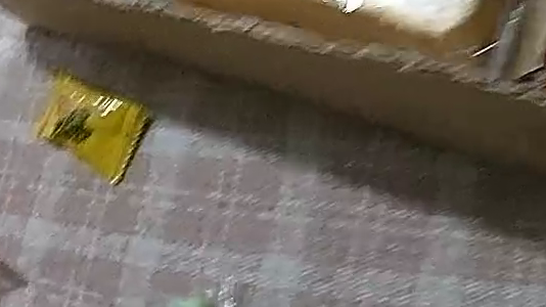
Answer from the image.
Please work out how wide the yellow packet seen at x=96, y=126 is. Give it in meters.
Approximately 0.025 meters.

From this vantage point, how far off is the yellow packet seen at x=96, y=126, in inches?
Around 8.6 inches.

